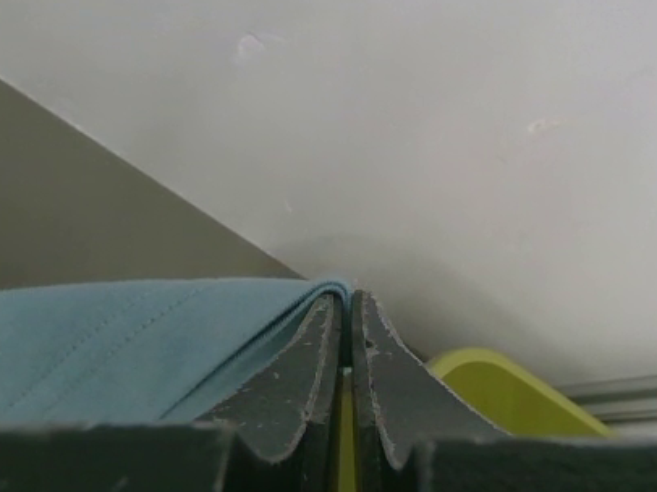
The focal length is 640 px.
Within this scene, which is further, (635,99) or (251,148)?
(251,148)

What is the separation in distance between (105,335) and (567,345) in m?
0.426

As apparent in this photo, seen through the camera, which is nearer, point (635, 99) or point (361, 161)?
point (635, 99)

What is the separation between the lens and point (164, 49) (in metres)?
0.356

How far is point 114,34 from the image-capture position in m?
0.357

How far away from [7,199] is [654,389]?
0.502 metres

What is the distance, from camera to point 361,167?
39.5 cm

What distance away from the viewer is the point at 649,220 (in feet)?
1.180

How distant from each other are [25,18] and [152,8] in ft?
0.291

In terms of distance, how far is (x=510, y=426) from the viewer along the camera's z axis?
18.58 inches

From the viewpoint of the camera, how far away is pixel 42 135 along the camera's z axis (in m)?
0.426

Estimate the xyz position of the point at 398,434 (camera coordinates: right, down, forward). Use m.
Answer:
(0.008, 0.021, 0.070)

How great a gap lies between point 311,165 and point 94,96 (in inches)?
5.72

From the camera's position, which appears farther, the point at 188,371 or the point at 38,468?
the point at 188,371

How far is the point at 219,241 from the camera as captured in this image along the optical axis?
488mm

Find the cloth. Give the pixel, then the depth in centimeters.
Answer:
(42,340), 18.5 centimeters

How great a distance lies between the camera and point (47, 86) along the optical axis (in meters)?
0.413

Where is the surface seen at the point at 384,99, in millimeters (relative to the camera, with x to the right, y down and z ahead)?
(30, -80, 340)
